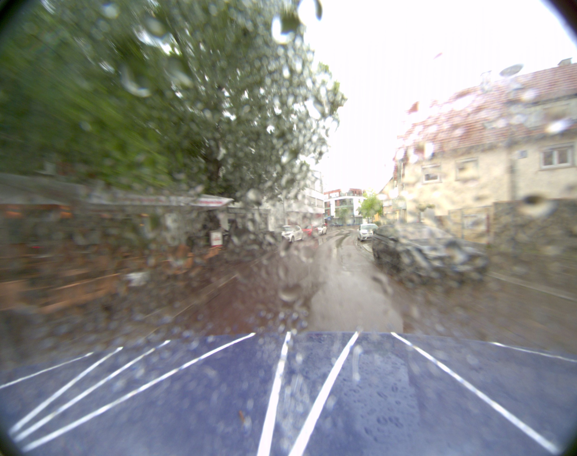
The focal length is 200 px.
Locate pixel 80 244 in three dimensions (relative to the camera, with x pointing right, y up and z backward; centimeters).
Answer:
(-984, -65, -951)

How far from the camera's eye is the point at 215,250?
29.2 ft

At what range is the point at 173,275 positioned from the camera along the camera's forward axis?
469cm

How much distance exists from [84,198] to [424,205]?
1666 centimetres

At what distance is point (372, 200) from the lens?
2687 centimetres

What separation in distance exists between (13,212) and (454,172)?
878 inches

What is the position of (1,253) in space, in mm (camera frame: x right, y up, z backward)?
(-10839, -878, -7616)

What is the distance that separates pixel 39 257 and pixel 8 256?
2.52 ft

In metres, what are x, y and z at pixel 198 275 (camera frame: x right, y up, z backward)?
(-3.11, -1.52, -6.90)

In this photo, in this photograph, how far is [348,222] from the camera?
6496cm

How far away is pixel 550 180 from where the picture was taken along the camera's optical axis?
1124cm

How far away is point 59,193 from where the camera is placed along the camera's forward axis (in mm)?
4915

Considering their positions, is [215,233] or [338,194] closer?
[215,233]

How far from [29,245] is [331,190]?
72.6 metres

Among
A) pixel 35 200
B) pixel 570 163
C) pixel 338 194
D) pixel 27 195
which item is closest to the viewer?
pixel 27 195

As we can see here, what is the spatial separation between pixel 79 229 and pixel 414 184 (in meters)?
19.7

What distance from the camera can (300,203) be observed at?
2750 centimetres

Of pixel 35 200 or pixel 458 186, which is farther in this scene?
pixel 458 186

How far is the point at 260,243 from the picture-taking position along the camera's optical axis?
15.1 meters

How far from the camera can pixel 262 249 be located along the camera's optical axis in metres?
13.5

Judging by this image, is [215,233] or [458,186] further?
[458,186]

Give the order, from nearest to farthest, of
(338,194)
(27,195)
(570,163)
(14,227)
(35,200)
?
(27,195)
(35,200)
(14,227)
(570,163)
(338,194)

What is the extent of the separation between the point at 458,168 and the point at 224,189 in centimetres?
1473
